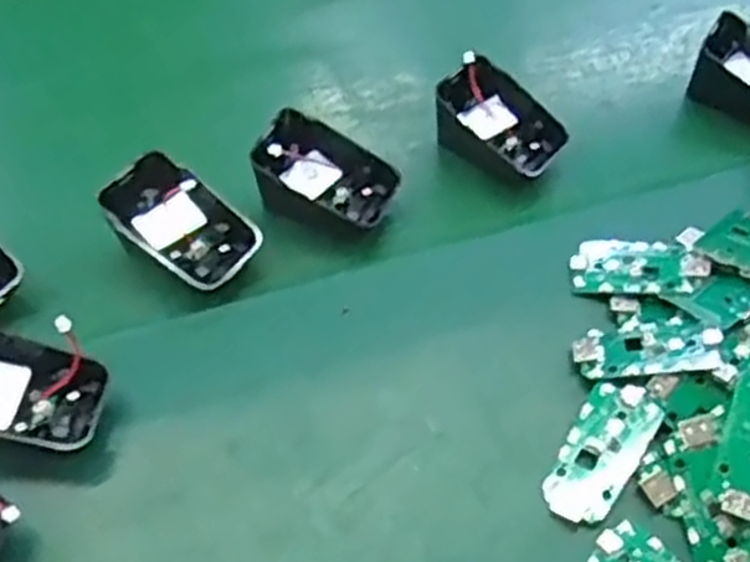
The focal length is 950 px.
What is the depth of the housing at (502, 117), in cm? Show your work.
Opposite edges: (437, 83), (547, 169)
Real size ≈ 7.4 cm
Size in pixels = sqrt((547 - 437)^2 + (169 - 83)^2) = 140 px
Distance from the camera = focal length * real size / size in pixels = 950 * 7.4 / 140 = 50.2 cm
